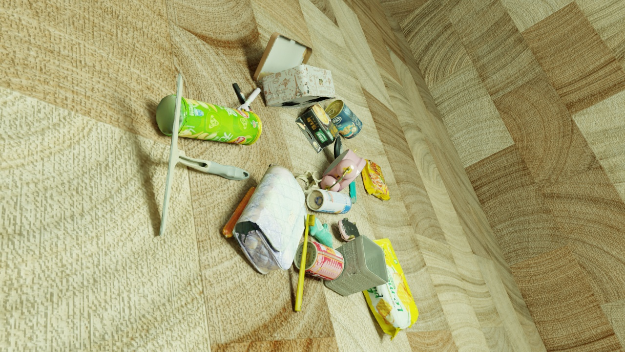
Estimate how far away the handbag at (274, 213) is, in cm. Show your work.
Edges: (296, 179), (251, 264)
Real span ≈ 18.0 cm
Span in the image = √((296 - 251)² + (264 - 179)²) = 96 px
Focal length ≈ 450 px
Distance from the camera = focal length · real span / span in the image = 450 · 18.0 / 96 = 84.4 cm
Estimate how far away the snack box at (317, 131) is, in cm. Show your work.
Edges: (307, 108), (331, 143)
Real span ≈ 12.0 cm
Span in the image = √((331 - 307)² + (143 - 108)²) = 42 px
Distance from the camera = focal length · real span / span in the image = 450 · 12.0 / 42 = 128.6 cm
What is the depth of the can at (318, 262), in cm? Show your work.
Edges: (296, 250), (343, 270)
Real span ≈ 10.4 cm
Span in the image = √((343 - 296)² + (270 - 250)²) = 51 px
Distance from the camera = focal length · real span / span in the image = 450 · 10.4 / 51 = 91.8 cm
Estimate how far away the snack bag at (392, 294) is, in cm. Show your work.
Edges: (373, 240), (410, 327)
Real span ≈ 23.3 cm
Span in the image = √((410 - 373)² + (327 - 240)²) = 95 px
Distance from the camera = focal length · real span / span in the image = 450 · 23.3 / 95 = 110.4 cm
